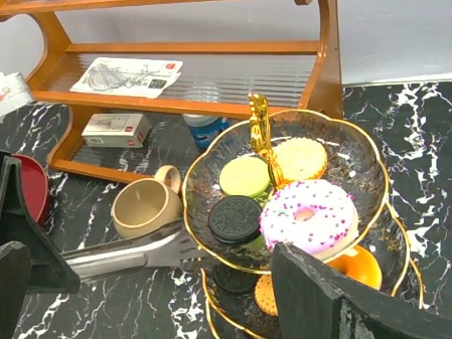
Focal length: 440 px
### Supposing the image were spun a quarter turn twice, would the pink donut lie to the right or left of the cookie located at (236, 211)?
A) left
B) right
A

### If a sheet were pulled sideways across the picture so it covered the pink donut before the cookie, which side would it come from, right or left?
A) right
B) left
A

